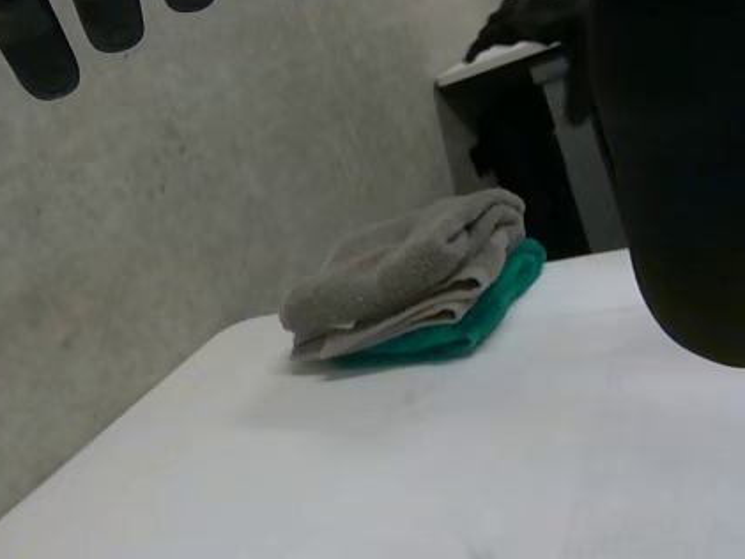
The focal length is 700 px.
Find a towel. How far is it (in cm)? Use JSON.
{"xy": [413, 273], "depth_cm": 57.2}
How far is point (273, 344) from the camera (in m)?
0.81
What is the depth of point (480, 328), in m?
0.59
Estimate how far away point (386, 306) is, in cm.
59.6
